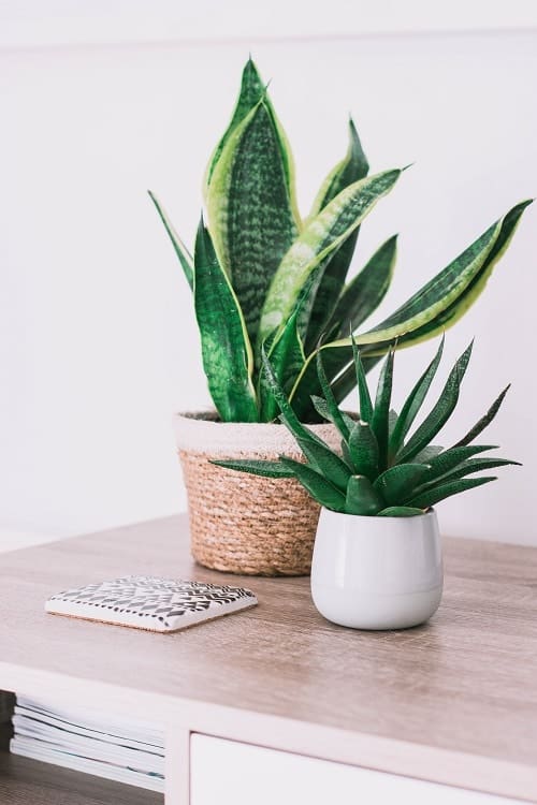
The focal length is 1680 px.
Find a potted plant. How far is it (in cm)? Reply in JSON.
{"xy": [288, 322], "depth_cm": 118.8}
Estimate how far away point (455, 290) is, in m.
1.164
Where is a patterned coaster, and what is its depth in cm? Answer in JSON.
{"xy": [150, 603], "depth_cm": 109.8}
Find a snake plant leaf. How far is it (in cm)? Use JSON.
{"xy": [252, 213], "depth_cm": 122.2}
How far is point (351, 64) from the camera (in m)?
1.426
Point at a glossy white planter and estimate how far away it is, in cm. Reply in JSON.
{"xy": [377, 570], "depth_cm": 106.6}
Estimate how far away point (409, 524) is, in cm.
107.3
